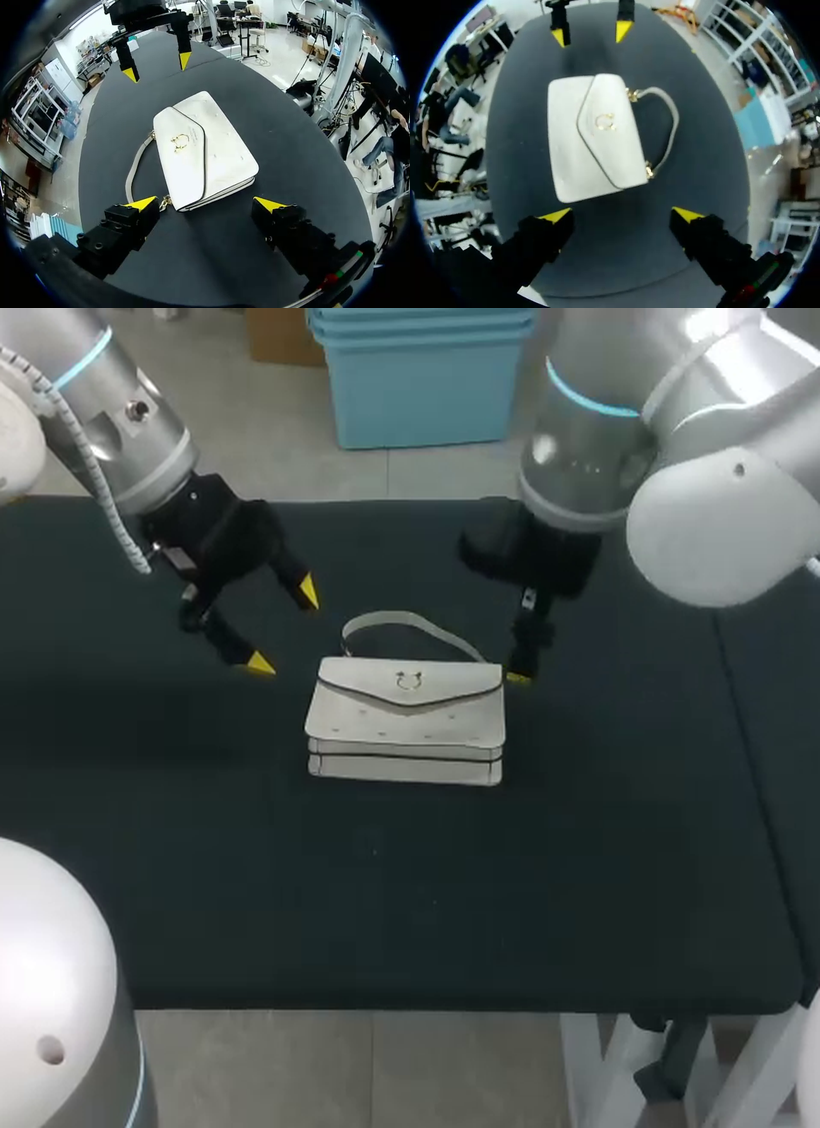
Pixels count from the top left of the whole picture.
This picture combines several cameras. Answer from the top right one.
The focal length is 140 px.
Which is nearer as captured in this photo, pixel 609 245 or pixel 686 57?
pixel 609 245

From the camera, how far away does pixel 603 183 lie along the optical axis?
0.589 feet

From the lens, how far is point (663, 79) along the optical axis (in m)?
0.28

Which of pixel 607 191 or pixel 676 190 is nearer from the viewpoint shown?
pixel 607 191

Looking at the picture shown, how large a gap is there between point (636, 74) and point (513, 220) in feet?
1.41

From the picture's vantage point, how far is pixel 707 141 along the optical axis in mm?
273

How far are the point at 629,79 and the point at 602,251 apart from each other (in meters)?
0.37

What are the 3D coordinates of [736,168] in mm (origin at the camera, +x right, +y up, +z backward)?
(322, -23, -278)

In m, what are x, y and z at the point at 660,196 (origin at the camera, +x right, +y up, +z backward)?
(0.073, -0.069, -0.244)

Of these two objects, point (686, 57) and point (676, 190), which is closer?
point (676, 190)

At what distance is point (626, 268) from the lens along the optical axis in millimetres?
216

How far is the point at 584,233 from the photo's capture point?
21.9 cm

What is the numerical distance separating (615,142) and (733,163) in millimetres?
328

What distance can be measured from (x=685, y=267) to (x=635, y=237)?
0.18 m

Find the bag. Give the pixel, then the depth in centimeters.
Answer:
(595, 136), 18.2 centimeters

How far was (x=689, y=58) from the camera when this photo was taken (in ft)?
1.04

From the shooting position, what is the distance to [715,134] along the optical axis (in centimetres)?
28.0

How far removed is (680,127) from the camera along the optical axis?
268 millimetres
